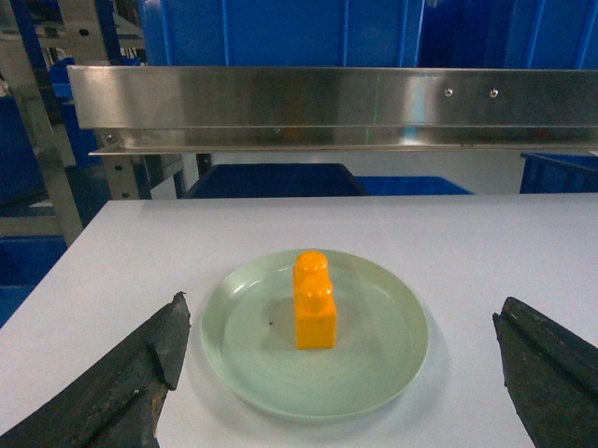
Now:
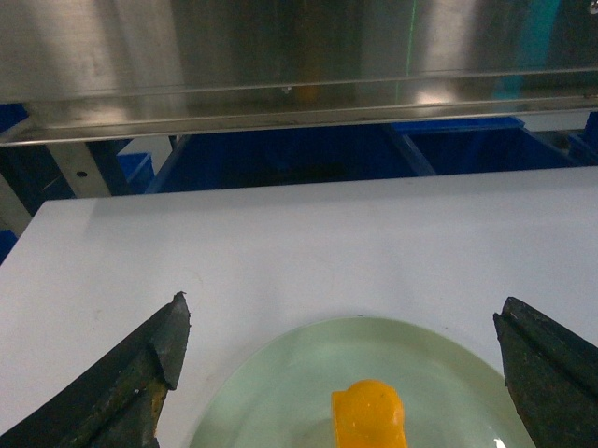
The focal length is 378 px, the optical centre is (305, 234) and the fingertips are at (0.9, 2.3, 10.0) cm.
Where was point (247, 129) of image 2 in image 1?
[252, 152]
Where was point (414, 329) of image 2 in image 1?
[348, 256]
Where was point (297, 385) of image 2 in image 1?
[276, 281]
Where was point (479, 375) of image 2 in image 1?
[385, 279]
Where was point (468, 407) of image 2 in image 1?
[377, 296]
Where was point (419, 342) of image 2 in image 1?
[350, 263]
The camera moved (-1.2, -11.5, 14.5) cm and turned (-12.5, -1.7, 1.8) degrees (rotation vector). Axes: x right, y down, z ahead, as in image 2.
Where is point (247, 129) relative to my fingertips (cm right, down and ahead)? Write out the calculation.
In image 1: (252, 152)
Lens distortion: small
Without the rotation = (252, 152) rotated by (12.5, 1.7, -1.8) degrees = (256, 62)
Disparity in y = 62 - 129 = -67 px
Pixels from centre = 62 - 234 = -172 px
Depth = (focal length × move down - pixels from centre × move ahead) / disparity = (378 × (-11.5) - (-172) × 14.5) / (-67) = (-4347 - (-2494)) / (-67) = -1853 / (-67) = 27.7 cm
Right of the camera = (x - centre x) × depth / focal length = (247 - 305) × 27.7 / 378 = -4.3 cm
Down from the camera = (y - centre y) × depth / focal length = (129 - 234) × 27.7 / 378 = -7.7 cm
Offset = (right, down, depth) - fingertips = (-4.3, -7.7, 27.7) - (0.9, 2.3, 10.0) = (-5.2, -10.0, 17.7) cm
Would the fingertips close on that exact spot? no
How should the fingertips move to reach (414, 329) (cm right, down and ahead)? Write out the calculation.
In image 1: (348, 256)
Lens distortion: small
Without the rotation = (348, 256) rotated by (12.5, 1.7, -1.8) degrees = (359, 171)
Disparity in y = 171 - 329 = -158 px
Pixels from centre = 171 - 234 = -63 px
Depth = (focal length × move down - pixels from centre × move ahead) / disparity = (378 × (-11.5) - (-63) × 14.5) / (-158) = (-4347 - (-913.5)) / (-158) = -3433.5 / (-158) = 21.7 cm
Right of the camera = (x - centre x) × depth / focal length = (414 - 305) × 21.7 / 378 = 6.3 cm
Down from the camera = (y - centre y) × depth / focal length = (329 - 234) × 21.7 / 378 = 5.5 cm
Offset = (right, down, depth) - fingertips = (6.3, 5.5, 21.7) - (0.9, 2.3, 10.0) = (5.4, 3.2, 11.7) cm
Would the fingertips close on that exact spot? no
